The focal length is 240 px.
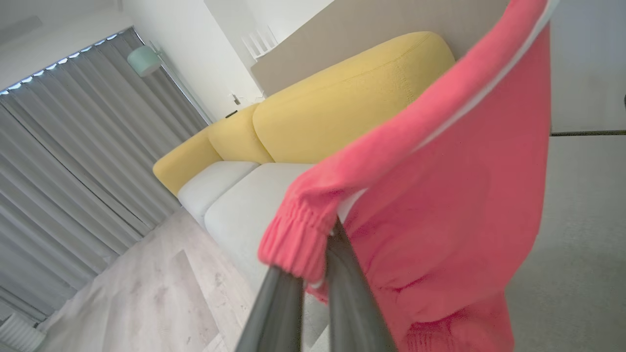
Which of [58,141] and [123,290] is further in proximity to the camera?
[58,141]

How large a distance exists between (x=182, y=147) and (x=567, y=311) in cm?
282.8

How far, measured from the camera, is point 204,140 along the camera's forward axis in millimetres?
2465

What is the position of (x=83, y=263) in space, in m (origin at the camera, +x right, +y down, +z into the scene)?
(-2.641, 0.887, 2.628)

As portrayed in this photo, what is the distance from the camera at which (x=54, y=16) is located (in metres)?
2.115

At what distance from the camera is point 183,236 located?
2.260 meters

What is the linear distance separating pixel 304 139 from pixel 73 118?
2946 mm

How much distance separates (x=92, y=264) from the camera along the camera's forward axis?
8.777ft

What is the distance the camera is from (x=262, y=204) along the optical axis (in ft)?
3.376

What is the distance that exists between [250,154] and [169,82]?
6.844 ft

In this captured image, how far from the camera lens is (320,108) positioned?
3.110 feet

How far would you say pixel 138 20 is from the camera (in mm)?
2431

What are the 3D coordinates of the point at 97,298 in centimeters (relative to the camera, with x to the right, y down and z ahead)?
(-202.2, 104.8, 213.8)

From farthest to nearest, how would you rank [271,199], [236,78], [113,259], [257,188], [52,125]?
1. [113,259]
2. [52,125]
3. [236,78]
4. [257,188]
5. [271,199]

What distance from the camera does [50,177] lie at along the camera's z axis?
241.4cm

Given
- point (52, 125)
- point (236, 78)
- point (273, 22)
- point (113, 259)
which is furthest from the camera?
point (113, 259)

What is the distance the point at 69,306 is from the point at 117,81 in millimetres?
2527

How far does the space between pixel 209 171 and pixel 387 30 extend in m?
1.910

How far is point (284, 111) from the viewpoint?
1168mm

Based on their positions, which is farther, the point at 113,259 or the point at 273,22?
the point at 113,259

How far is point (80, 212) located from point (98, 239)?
1.210 feet

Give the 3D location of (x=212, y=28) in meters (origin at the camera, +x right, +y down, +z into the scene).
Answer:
(-0.690, -1.089, 1.606)

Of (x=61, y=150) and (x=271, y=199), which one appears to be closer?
(x=271, y=199)
